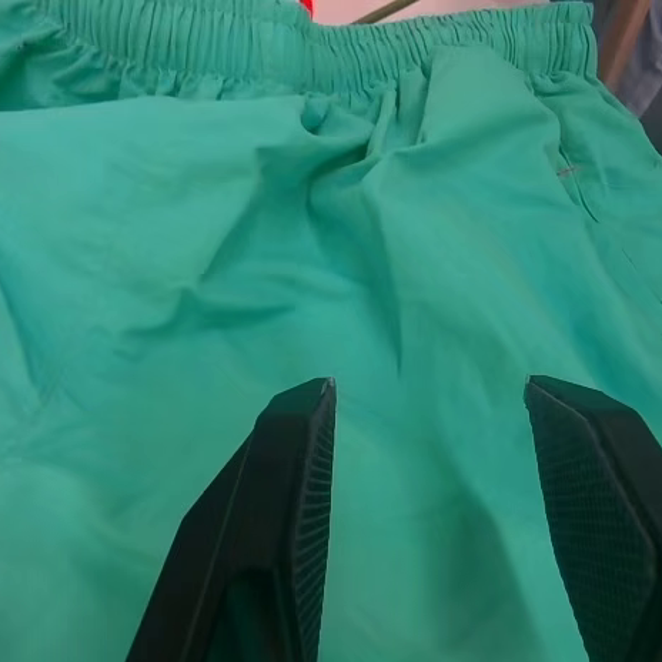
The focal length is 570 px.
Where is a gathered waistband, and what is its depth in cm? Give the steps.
Position in the image: (226, 39)
Edge pixels: (83, 44), (593, 49)
Size in the image = √((593 − 83)² + (49 − 44)²) = 510 px
True size ≈ 16.9 cm
Distance = focal length × true size ÷ size in the image = 570 × 16.9 ÷ 510 = 18.9 cm
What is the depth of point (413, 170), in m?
0.175
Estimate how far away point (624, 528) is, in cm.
6.6
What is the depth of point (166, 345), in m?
0.136
